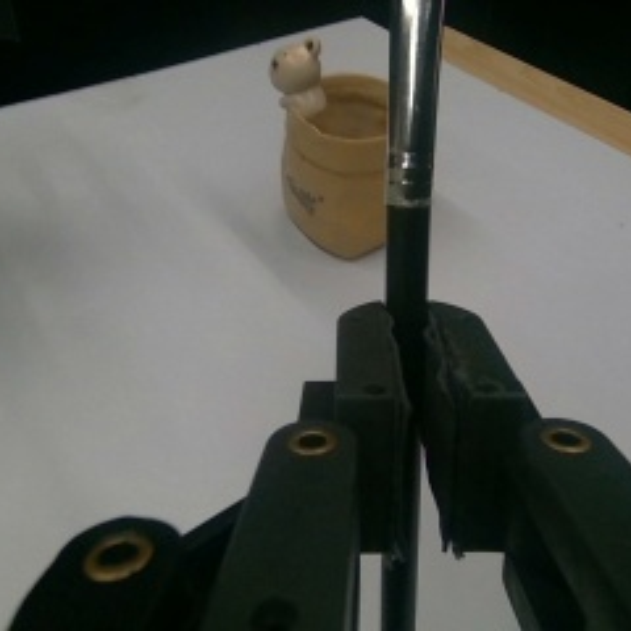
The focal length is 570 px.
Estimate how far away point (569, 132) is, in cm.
44.4
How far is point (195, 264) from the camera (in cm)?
32.8
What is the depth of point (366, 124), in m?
0.33
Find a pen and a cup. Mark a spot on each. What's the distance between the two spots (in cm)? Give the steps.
Pen: pixel (411, 130), depth ≈ 7.5 cm
Cup: pixel (348, 164), depth ≈ 28.8 cm
Offset across the image ≈ 5.3 cm
Depth offset = 28.8 − 7.5 = 21.3 cm
Distance = √(offset across the image² + depth offset²) = √(5.3² + 21.3²) = 21.9 cm
